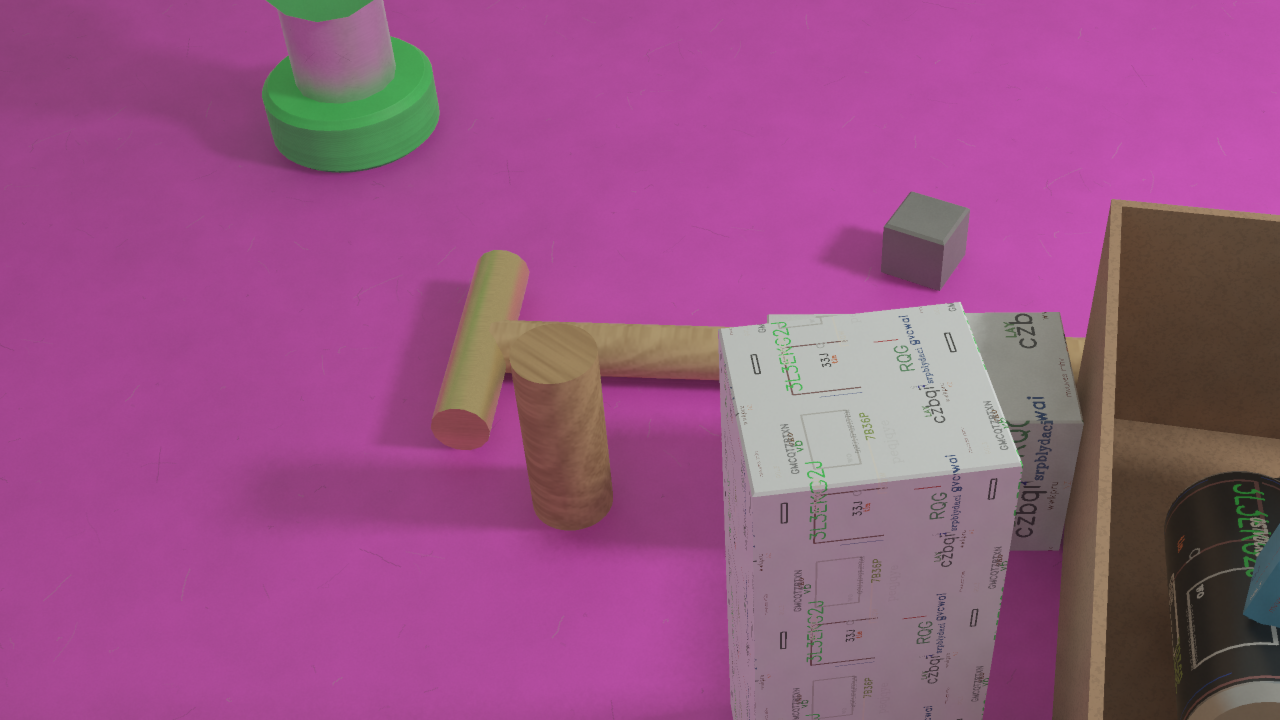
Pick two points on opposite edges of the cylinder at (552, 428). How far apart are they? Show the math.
True size ≈ 3.4 cm
Edge pixels: (521, 433), (604, 420)
Apparent size = √((604 − 521)² + (433 − 420)²) = 84 px
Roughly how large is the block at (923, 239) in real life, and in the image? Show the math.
True size ≈ 4.2 cm
Edge pixels: (910, 281), (937, 199)
Apparent size = √((937 − 910)² + (281 − 199)²) = 86 px
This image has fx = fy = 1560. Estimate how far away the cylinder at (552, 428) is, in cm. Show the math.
Distance = focal length × true size / apparent size = 1560 × 3.4 / 84 = 63.1 cm
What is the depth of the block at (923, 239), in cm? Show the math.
Distance = focal length × true size / apparent size = 1560 × 4.2 / 86 = 76.2 cm
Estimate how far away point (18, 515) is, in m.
0.692
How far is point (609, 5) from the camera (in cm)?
97.8
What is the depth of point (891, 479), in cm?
41.6
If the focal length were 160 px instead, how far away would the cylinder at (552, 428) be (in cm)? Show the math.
Distance = focal length × true size / apparent size = 160 × 3.4 / 84 = 6.5 cm
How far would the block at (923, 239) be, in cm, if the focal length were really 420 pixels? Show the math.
Distance = focal length × true size / apparent size = 420 × 4.2 / 86 = 20.5 cm
